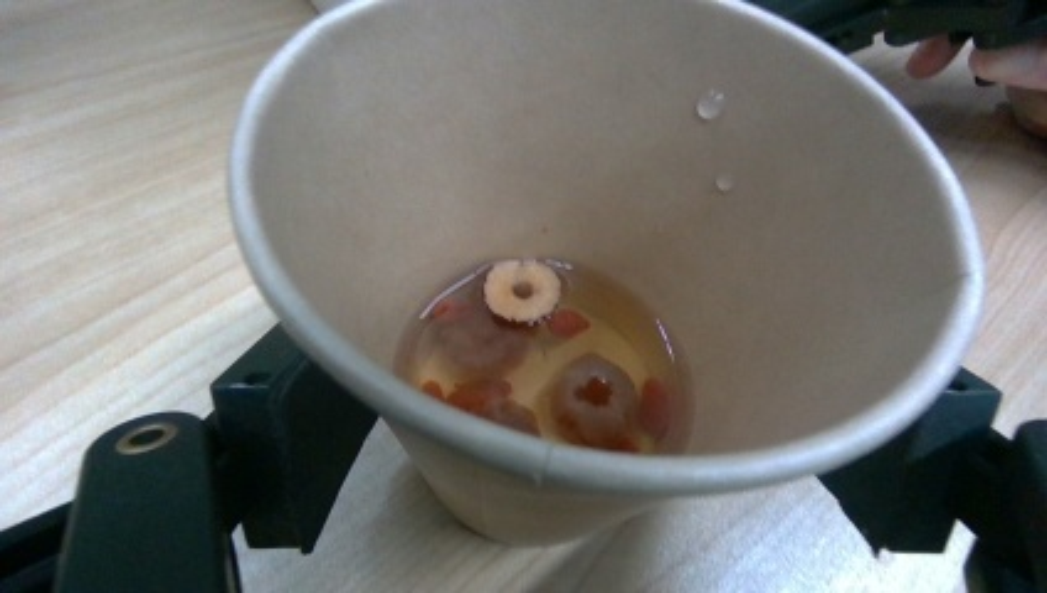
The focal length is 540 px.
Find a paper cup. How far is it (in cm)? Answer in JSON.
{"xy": [593, 149], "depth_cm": 9.4}
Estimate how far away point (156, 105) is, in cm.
17.2
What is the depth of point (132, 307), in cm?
13.1
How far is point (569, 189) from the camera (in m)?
0.100
